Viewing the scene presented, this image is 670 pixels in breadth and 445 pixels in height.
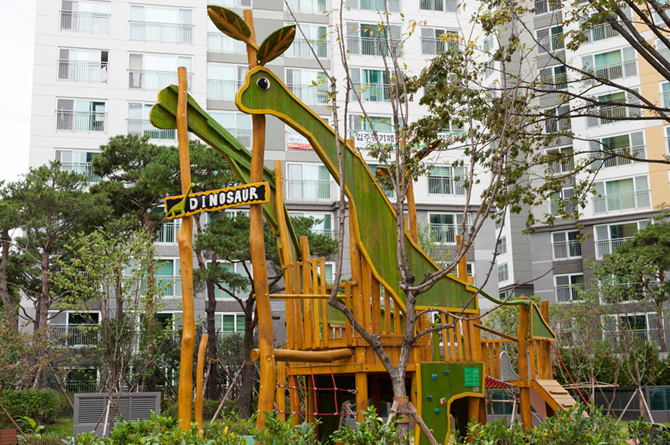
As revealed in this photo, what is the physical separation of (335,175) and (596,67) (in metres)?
30.9

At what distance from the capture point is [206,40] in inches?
1261

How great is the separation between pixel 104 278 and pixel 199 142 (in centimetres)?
912

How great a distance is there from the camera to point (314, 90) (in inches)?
1268

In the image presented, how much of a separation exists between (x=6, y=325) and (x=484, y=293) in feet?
47.0

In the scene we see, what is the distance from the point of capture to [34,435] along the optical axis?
6.05 m

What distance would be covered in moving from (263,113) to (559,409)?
446 cm

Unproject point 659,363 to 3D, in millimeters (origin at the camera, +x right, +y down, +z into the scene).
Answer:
(12065, 5258, 25984)

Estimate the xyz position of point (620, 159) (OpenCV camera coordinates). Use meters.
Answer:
(13.83, -3.03, 33.88)

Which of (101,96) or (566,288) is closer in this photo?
(101,96)

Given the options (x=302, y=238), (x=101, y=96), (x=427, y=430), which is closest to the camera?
(x=427, y=430)

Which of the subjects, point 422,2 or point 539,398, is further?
point 422,2

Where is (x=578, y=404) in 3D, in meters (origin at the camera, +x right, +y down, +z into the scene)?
(2.53, 1.89, 7.25)

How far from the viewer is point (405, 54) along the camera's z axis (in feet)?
106

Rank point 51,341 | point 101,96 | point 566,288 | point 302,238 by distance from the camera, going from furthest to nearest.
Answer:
point 566,288, point 101,96, point 51,341, point 302,238

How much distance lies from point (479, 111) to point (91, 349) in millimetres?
18539

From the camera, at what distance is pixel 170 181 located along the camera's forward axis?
23094 millimetres

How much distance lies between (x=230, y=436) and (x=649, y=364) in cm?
2356

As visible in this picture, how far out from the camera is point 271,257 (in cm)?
2338

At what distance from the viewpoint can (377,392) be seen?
33.8ft

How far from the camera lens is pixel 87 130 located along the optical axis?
29875 millimetres

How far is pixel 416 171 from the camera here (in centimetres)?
1036

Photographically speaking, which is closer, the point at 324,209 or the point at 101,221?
the point at 101,221
